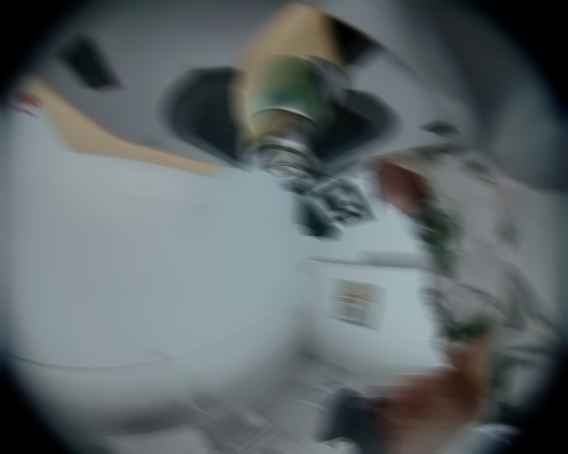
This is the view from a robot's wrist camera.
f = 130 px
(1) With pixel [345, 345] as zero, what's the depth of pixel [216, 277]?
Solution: -1.6 feet
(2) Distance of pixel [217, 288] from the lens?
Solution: 3.6 feet
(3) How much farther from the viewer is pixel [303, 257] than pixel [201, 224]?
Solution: 3.5 feet
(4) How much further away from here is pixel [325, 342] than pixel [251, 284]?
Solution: 1.5 feet
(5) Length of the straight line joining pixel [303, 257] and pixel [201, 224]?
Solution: 5.0 feet
